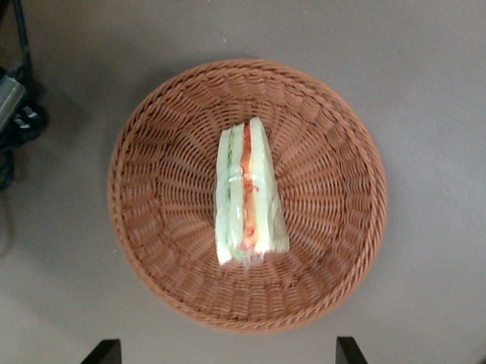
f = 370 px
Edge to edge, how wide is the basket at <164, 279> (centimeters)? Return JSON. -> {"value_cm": 29.0}
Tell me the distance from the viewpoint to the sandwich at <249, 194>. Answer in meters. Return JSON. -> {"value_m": 0.356}
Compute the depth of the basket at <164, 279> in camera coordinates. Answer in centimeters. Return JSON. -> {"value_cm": 42.3}
